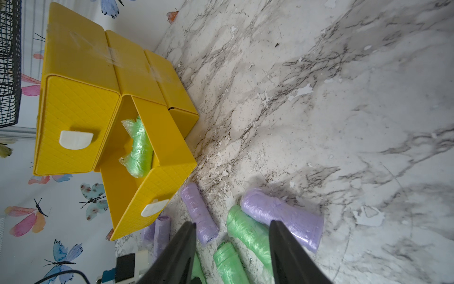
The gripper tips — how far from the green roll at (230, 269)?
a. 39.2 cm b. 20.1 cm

b

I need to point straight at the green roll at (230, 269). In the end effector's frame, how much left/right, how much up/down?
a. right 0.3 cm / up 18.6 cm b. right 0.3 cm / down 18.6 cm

b

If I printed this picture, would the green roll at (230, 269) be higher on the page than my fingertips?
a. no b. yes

a

